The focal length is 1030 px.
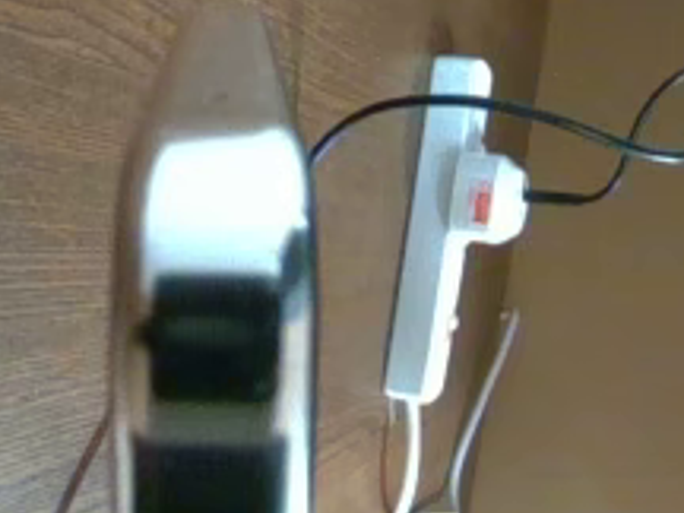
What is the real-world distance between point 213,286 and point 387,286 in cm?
53.2

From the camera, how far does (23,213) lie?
25.4 cm

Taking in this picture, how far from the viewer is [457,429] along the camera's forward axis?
854 mm

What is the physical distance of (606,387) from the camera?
0.924 metres

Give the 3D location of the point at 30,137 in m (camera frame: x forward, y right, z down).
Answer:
(0.251, -0.078, -0.030)

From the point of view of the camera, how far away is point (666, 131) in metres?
0.908

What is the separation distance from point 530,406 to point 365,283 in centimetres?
43.8

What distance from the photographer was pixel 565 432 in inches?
36.77

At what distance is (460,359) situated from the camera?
31.85 inches

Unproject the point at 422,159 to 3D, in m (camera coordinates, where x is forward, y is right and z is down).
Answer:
(0.613, 0.045, -0.056)

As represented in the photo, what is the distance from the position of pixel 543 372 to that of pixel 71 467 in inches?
27.45

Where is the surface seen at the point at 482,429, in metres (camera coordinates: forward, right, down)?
(0.954, 0.126, 0.158)

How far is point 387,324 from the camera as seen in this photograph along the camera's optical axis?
0.606 meters

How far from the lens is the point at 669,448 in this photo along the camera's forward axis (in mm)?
907

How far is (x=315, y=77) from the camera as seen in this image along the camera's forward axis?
435mm
